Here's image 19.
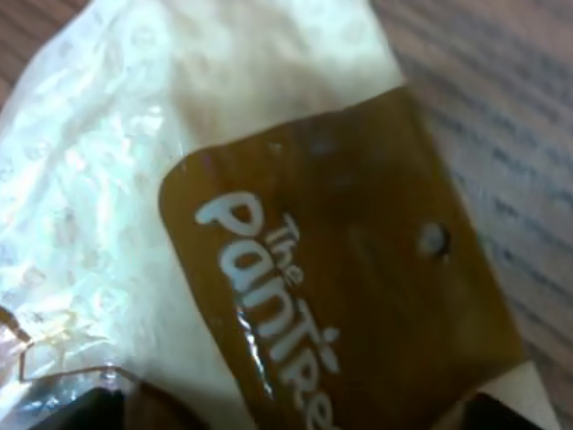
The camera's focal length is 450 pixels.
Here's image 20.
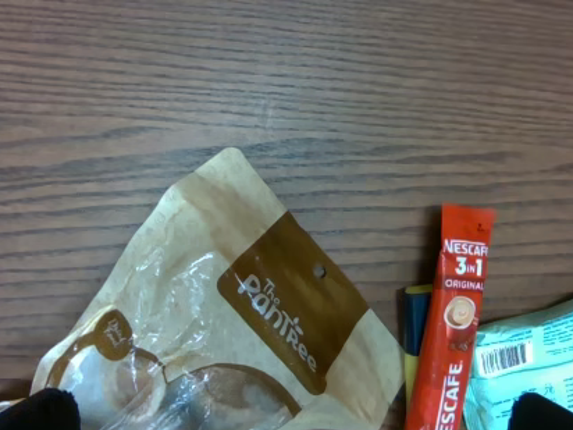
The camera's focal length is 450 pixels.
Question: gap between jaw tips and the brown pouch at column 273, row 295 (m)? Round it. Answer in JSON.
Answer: {"value_m": 0.11}

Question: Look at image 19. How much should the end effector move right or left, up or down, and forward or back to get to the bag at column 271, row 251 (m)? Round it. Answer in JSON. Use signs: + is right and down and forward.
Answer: {"right_m": 0.00, "down_m": -0.04, "forward_m": 0.00}

